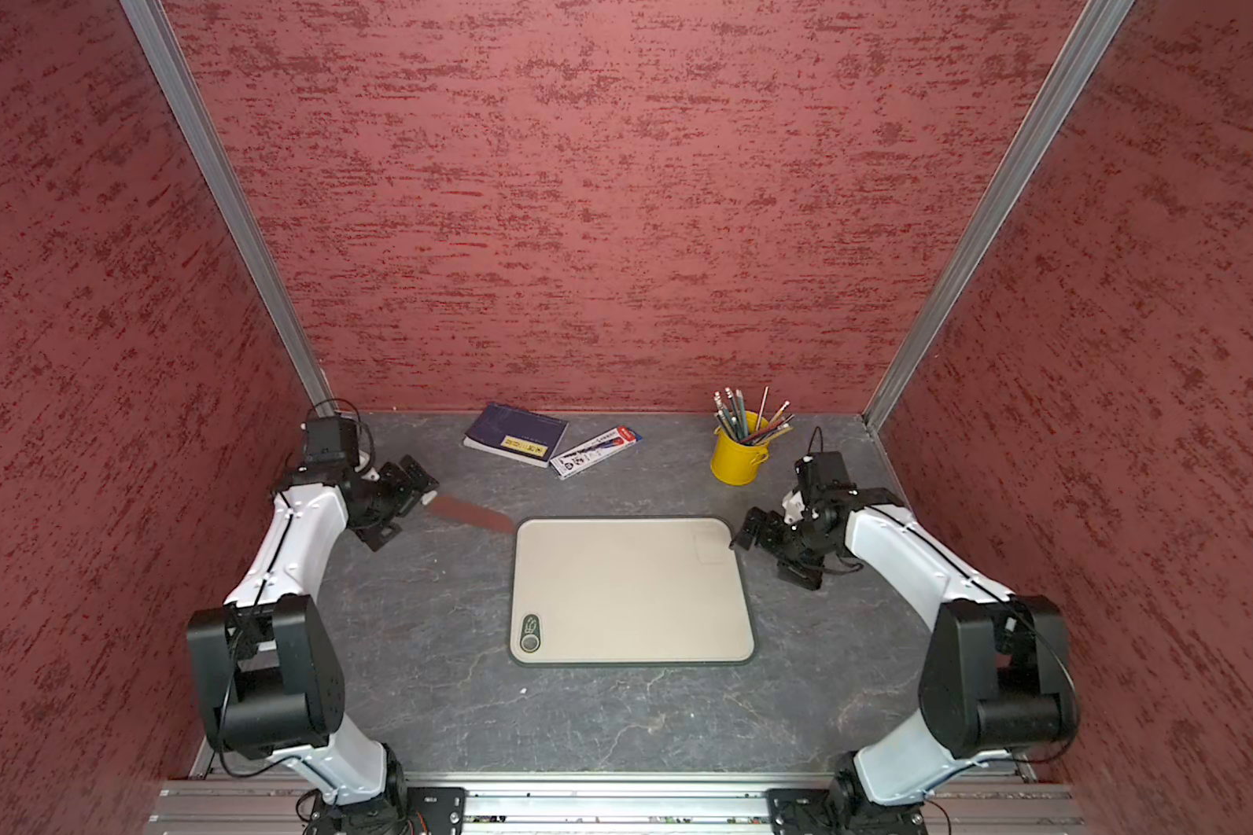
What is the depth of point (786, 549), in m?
0.808
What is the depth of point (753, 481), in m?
1.113
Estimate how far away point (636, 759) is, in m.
0.806
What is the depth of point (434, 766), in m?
0.798
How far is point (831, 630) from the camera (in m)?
0.935
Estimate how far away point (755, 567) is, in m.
1.001
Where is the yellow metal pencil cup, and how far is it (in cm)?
(731, 457), 106.0 cm
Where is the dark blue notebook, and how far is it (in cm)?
(529, 438), 117.6 cm
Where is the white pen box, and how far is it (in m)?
(609, 443), 1.168 m
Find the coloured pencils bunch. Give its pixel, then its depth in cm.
(731, 411), 107.2 cm
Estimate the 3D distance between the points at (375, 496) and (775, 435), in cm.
68.4
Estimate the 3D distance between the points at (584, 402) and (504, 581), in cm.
45.8
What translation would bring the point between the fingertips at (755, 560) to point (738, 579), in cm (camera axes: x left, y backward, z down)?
1.0, -5.8, 4.2
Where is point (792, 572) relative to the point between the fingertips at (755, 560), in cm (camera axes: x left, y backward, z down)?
-2.5, 9.1, 0.2
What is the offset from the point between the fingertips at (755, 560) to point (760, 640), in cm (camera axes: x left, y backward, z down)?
-0.6, 0.4, 12.7
